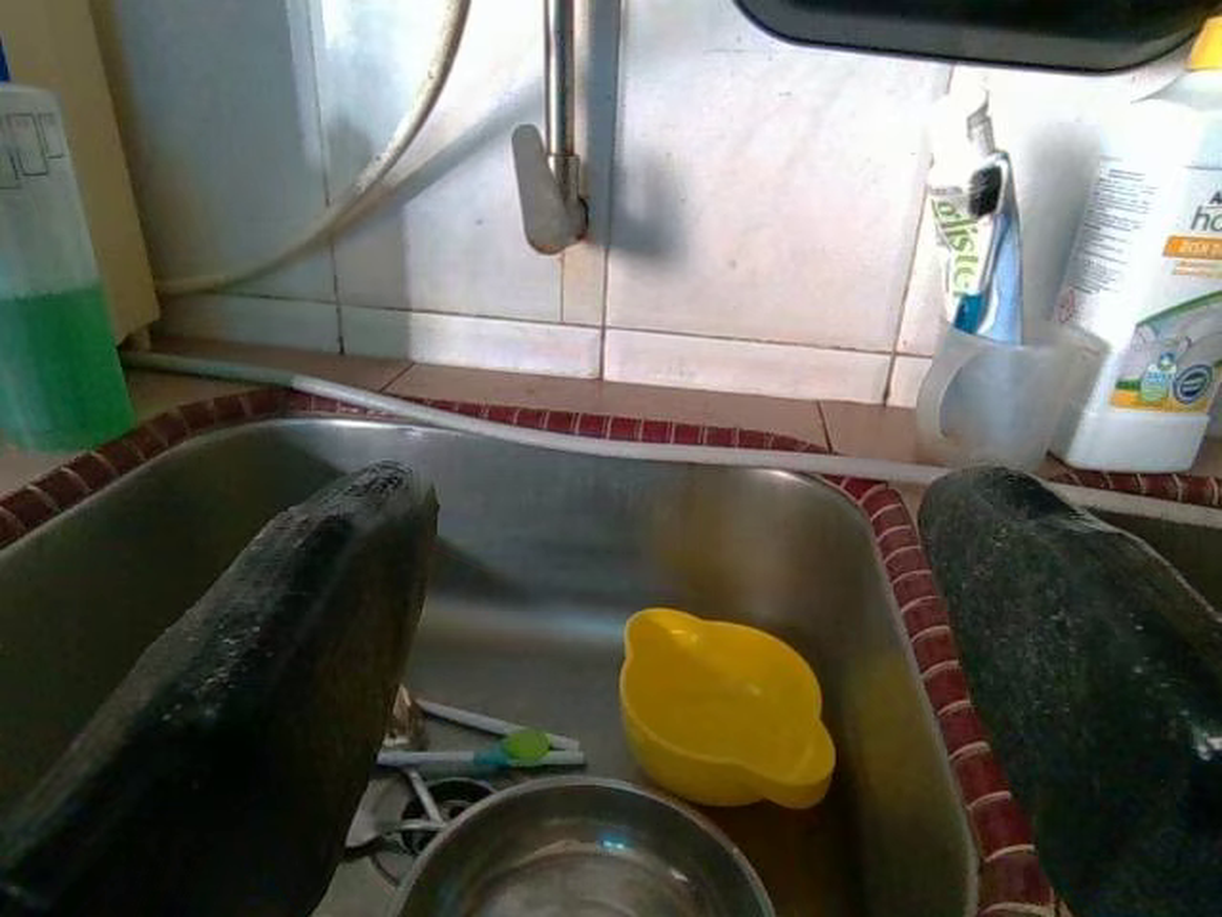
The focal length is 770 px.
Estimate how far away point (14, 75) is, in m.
0.392
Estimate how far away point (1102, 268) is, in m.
0.410
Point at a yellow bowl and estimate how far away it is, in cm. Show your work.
Location: (718, 702)
Edges: (620, 705), (819, 710)
Size in the image = √((819 − 620)² + (710 − 705)²) = 199 px
Physical size ≈ 10.2 cm
Depth = focal length × physical size ÷ size in the image = 770 × 10.2 ÷ 199 = 39.5 cm
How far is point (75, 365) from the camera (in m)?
0.380
